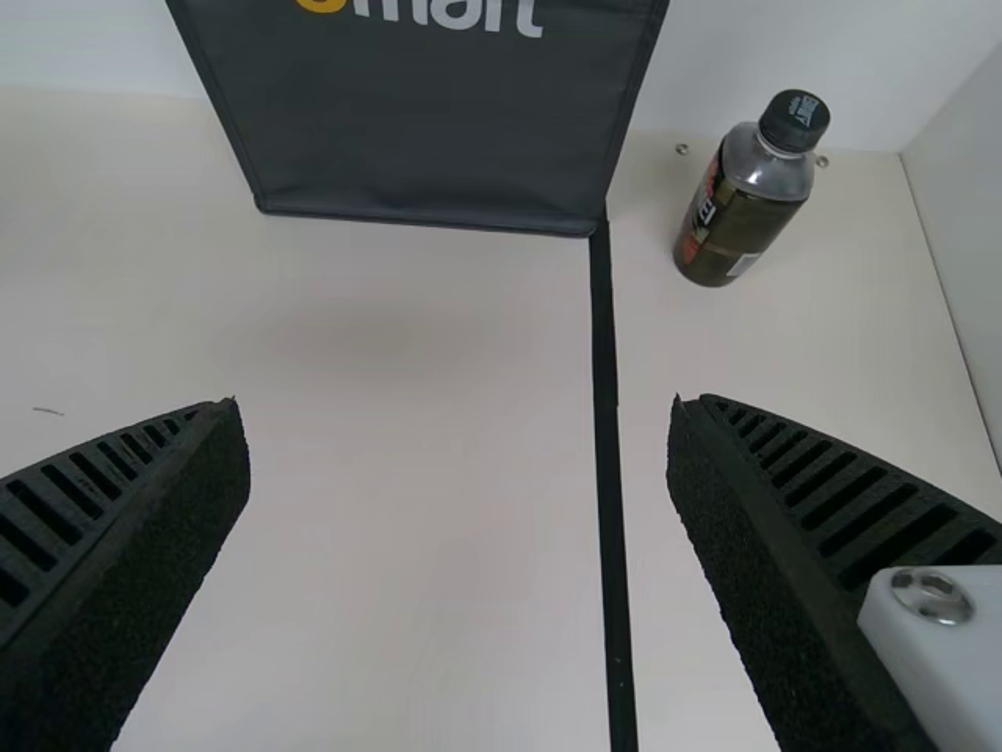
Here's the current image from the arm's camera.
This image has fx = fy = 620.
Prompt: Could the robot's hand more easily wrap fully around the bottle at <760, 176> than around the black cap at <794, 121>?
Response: no

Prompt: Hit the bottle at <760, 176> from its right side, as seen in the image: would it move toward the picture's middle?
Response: yes

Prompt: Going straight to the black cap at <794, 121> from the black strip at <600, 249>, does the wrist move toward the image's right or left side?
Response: right

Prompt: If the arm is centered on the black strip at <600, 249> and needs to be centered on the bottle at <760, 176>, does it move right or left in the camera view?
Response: right

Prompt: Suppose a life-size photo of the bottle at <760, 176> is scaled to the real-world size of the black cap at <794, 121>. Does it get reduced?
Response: yes

